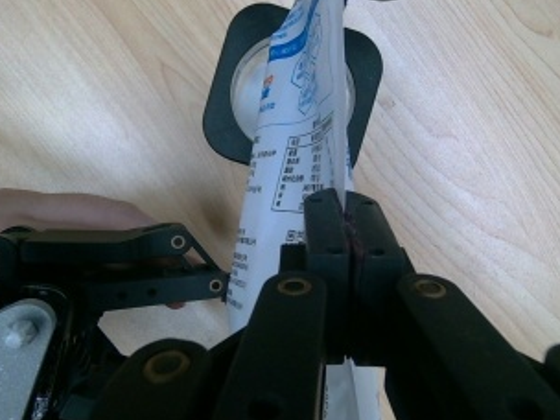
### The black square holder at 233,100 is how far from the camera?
Around 0.183 meters.

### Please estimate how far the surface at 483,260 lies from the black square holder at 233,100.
About 0.201 meters.

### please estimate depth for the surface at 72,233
About 0.147 meters.

